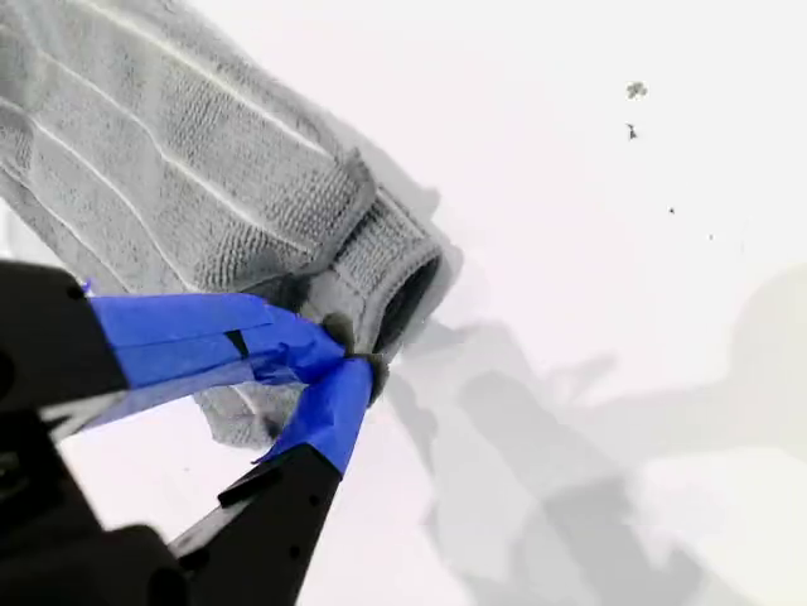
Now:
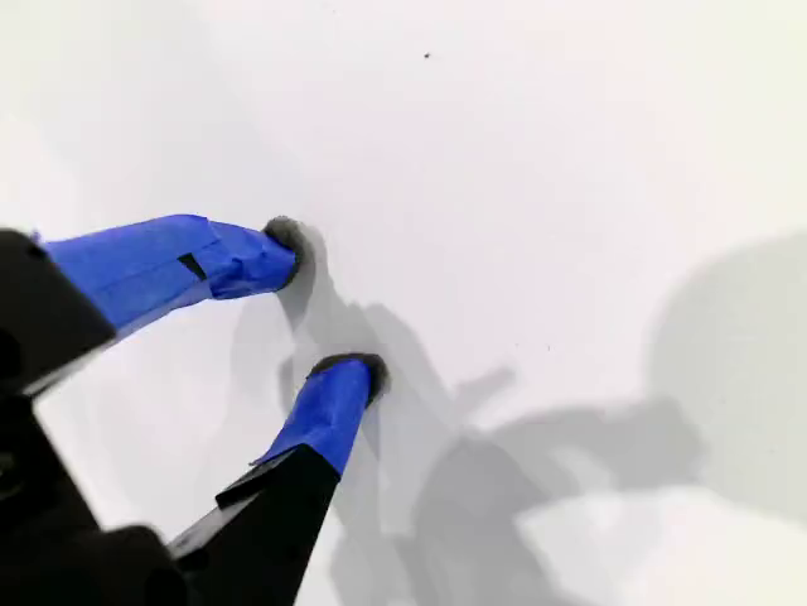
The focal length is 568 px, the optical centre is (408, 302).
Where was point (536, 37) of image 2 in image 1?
[490, 224]
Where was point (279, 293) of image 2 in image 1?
hidden
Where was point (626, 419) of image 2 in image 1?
[618, 482]
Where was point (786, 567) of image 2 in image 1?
[761, 574]
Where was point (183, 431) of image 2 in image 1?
hidden
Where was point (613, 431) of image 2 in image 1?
[612, 492]
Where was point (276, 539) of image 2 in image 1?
on the gripper
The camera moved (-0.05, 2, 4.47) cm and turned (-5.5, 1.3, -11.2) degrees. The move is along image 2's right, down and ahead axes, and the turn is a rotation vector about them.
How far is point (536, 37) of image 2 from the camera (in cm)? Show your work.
In image 1: (490, 224)
Lens distortion: small
Without the rotation = (490, 224) rotated by (5.5, -1.3, 11.2) degrees = (497, 185)
Disparity in y = 185 - 37 = 148 px
Pixels from centre = 185 - 302 = -117 px
Depth = (focal length × move down - pixels from centre × move ahead) / disparity = (568 × 2 - (-117) × 4.47) / 148 = (1136 - (-522.99)) / 148 = 1658.99 / 148 = 11.2 cm
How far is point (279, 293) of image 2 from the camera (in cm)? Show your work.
In image 1: hidden, so can't triangulate
Depth by eye ≈ 16.6 cm
